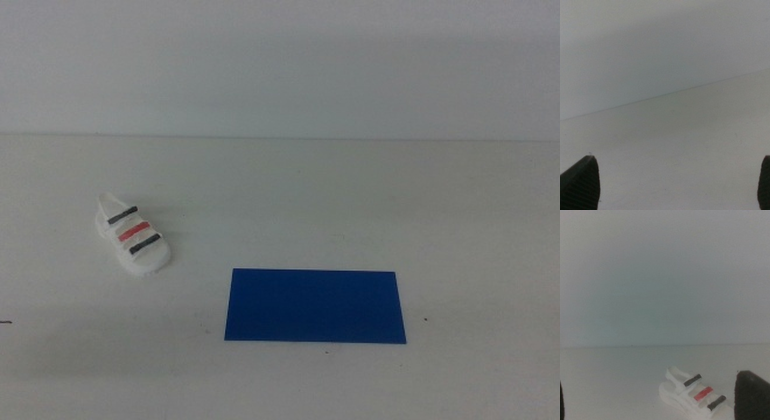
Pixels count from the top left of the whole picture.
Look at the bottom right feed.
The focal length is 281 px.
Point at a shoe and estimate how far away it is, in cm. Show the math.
Pixel: (697, 405)
Endpoints: (687, 418), (711, 387)
Apparent span = √((711 - 687)² + (418 - 387)²) = 39 px
True span ≈ 5.9 cm
Depth = focal length · true span / apparent span = 281 · 5.9 / 39 = 42.5 cm
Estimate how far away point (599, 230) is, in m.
0.58
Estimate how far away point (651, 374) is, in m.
0.55
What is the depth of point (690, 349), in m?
0.65
